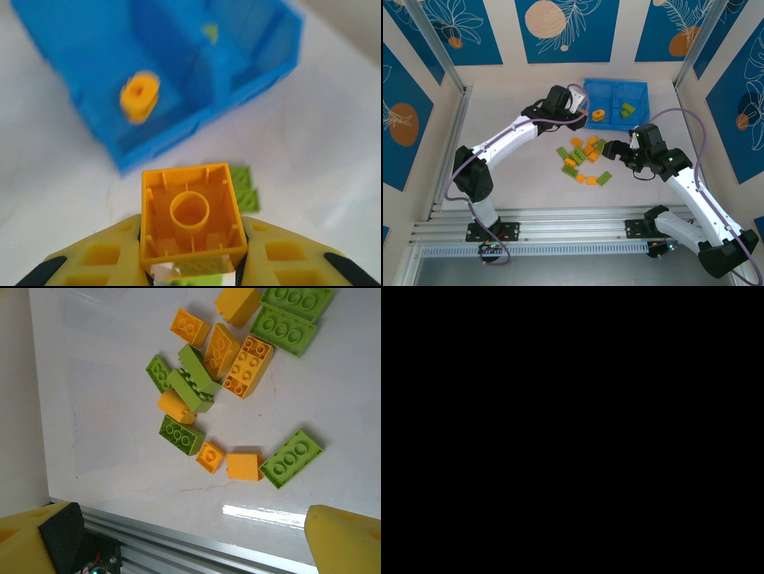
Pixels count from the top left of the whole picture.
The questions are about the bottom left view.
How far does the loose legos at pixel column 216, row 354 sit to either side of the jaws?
right 3 centimeters
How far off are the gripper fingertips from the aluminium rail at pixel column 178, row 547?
32 centimeters
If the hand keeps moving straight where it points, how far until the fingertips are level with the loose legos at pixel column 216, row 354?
22 centimeters
